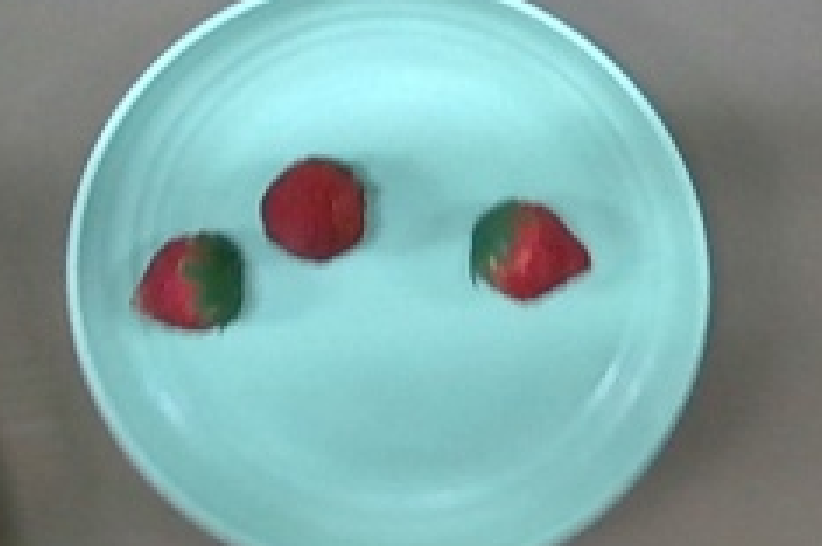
What's the distance from my viewpoint to the berries? Round it.
41 centimeters.
How wide is one of the berries, for grasping purposes? Round it.
3 centimeters.
